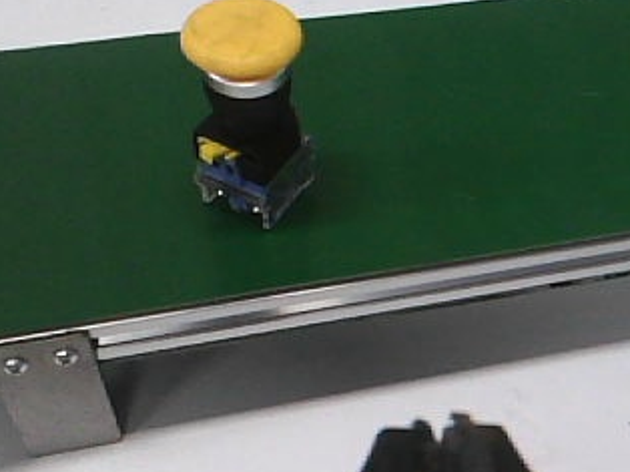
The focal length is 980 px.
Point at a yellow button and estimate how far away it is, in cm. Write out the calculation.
Location: (243, 37)
Opposite edges: (181, 39), (301, 39)
Apparent size = 301 − 181 = 120 px
Actual size ≈ 3.7 cm
Distance = focal length × actual size ÷ apparent size = 980 × 3.7 ÷ 120 = 30.2 cm
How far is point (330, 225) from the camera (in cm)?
36.2
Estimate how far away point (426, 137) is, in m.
0.40
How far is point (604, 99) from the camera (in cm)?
41.8
